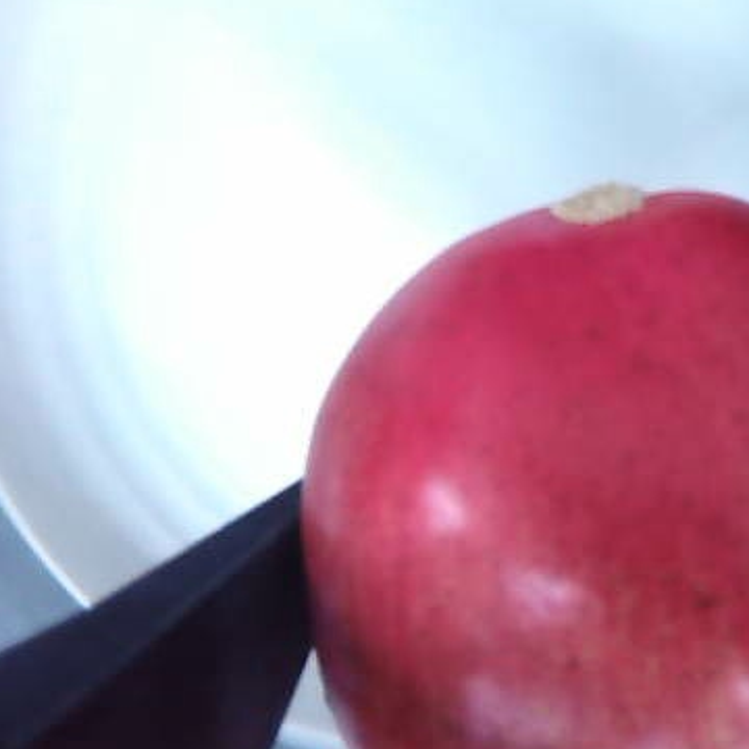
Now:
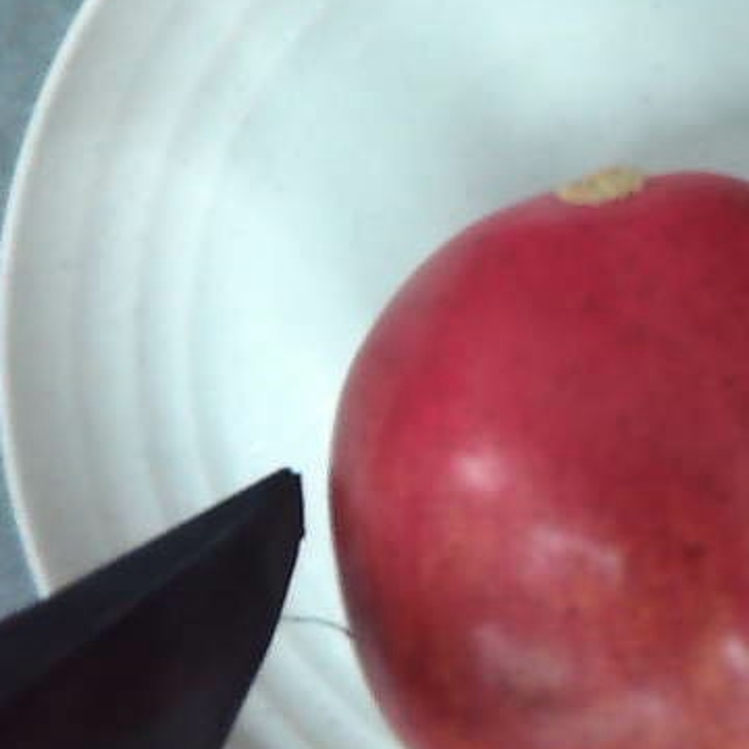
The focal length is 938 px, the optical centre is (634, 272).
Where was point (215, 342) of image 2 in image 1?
[107, 258]
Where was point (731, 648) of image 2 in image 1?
moved
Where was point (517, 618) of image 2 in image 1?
moved
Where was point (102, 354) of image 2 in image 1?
[15, 271]
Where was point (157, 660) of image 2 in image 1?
on the gripper
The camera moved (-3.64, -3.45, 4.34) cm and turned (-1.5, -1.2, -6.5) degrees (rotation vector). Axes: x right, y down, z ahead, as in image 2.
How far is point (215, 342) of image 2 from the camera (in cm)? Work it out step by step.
Same point in image 1: (107, 258)
Lens distortion: small
With the camera's turn undone = (107, 258) rotated by (1.5, 1.2, 6.5) degrees = (138, 176)
Parallax in y = 176 - 342 = -166 px
Pixels from centre = 176 - 272 = -96 px
Depth = (focal length · move down - pixels from centre · move ahead) / parallax = (938 · (-3.45) - (-96) · 4.34) / (-166) = (-3236.1 - (-416.64)) / (-166) = -2819.46 / (-166) = 17.0 cm
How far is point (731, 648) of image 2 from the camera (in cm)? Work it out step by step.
Same point in image 1: it moved, so can't triangulate
Depth by eye ≈ 8.4 cm
